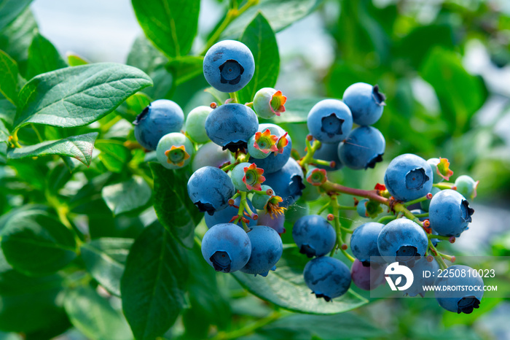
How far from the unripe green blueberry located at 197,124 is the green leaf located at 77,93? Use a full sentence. The green leaf located at 77,93 and the unripe green blueberry located at 197,124 are 39 millimetres apart.
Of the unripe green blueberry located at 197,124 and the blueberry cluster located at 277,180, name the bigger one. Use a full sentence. Physically, out of the blueberry cluster located at 277,180 and the unripe green blueberry located at 197,124, the larger is the blueberry cluster.
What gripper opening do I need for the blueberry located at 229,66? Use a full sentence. The real-world width of the blueberry located at 229,66 is close to 16 millimetres.
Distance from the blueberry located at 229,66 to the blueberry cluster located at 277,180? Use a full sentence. As the crow flies, the blueberry cluster located at 277,180 to the blueberry located at 229,66 is 40 millimetres.
